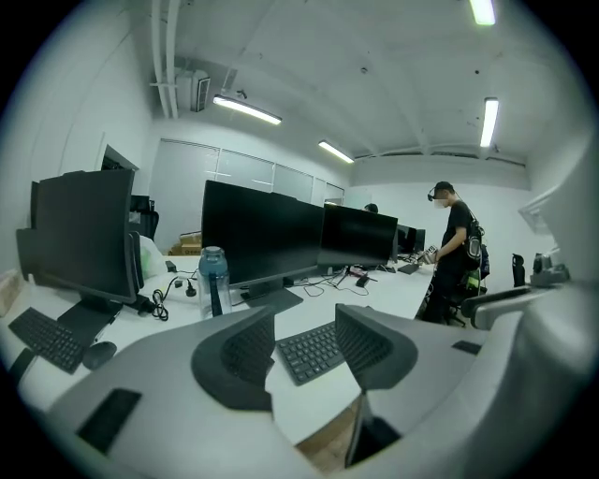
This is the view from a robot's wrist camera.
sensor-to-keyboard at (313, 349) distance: 12.4 inches
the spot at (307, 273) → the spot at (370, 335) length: 31.3 inches
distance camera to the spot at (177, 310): 14.3 inches
